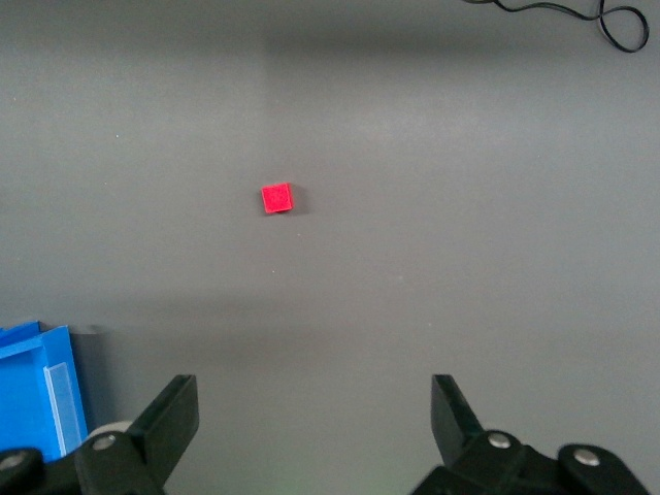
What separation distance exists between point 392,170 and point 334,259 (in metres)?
0.154

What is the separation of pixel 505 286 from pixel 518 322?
0.202ft

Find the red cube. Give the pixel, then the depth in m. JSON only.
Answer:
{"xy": [275, 199], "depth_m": 0.568}

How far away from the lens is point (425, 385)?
625mm

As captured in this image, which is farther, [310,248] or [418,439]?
[418,439]

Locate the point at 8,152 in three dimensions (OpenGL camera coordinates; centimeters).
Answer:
(-46.9, 14.1, -57.2)

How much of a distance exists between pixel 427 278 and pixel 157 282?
1.336ft

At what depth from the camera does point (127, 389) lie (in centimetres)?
62.8

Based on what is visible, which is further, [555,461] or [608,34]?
[608,34]

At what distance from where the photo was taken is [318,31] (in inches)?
21.38

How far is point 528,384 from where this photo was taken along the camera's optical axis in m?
0.625

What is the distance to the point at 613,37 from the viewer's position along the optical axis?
0.543 meters

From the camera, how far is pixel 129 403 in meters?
0.632

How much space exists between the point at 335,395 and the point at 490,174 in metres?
0.409

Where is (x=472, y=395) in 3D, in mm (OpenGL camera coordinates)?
(221, -231, -627)

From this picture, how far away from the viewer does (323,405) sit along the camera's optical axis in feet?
2.073

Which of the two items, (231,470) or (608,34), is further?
(231,470)

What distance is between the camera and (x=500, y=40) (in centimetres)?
54.4
